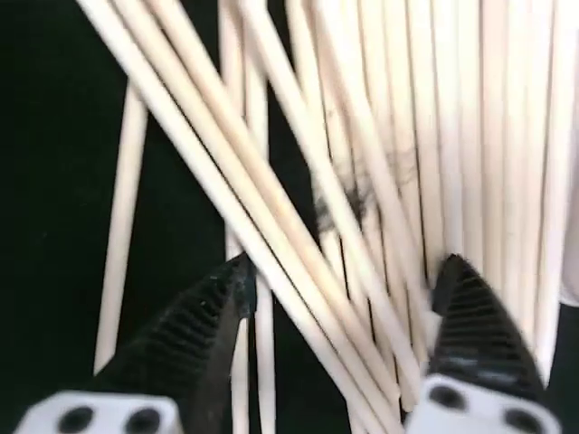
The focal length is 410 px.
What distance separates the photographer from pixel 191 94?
0.11 metres

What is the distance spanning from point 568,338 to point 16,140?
180 millimetres

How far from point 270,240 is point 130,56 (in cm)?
6.1

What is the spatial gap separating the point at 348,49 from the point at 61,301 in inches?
4.46

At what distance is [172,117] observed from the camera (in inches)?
4.19

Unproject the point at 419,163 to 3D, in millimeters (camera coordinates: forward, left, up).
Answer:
(114, -37, 13)

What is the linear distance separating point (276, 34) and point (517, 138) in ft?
0.23

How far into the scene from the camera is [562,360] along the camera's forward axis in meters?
0.14

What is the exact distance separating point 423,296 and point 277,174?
0.197ft

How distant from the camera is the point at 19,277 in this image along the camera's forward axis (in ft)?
0.41

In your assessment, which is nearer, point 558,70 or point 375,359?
point 558,70

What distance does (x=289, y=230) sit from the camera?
0.12 m

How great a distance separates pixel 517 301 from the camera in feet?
0.42

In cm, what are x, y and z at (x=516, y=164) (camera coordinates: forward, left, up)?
(11.3, -6.4, 1.3)

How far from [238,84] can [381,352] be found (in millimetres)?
97

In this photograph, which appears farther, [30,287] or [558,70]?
[30,287]

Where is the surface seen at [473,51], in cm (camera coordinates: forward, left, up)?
(10.3, -4.7, 4.0)

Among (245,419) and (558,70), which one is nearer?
(558,70)

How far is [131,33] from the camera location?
10.1 cm

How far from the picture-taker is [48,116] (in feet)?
0.36

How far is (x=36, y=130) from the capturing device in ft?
0.36
